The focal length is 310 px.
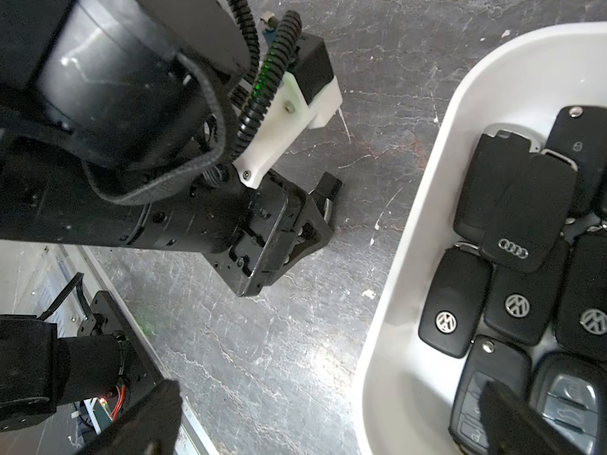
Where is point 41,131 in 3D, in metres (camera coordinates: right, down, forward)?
(-0.073, -0.026, 0.094)

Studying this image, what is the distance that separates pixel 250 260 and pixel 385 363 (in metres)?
0.100

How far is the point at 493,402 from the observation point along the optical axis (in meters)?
0.084

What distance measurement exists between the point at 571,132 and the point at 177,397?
23.7 cm

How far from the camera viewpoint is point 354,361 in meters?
0.241

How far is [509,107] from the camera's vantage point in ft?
0.625

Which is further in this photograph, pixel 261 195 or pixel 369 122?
pixel 369 122

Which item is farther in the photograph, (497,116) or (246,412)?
(246,412)

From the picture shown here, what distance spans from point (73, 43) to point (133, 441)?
3.71 inches

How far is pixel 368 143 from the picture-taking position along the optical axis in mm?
270

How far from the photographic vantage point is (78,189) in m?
0.125

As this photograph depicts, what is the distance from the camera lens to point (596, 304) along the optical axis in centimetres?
15.2

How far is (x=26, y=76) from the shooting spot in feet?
0.286

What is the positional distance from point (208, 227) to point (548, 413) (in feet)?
0.683

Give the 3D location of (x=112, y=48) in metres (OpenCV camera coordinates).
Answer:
(-0.050, -0.045, 0.086)

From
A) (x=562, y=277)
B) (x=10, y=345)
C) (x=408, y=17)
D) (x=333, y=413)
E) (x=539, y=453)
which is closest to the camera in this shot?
(x=539, y=453)

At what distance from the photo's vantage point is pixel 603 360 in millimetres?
148
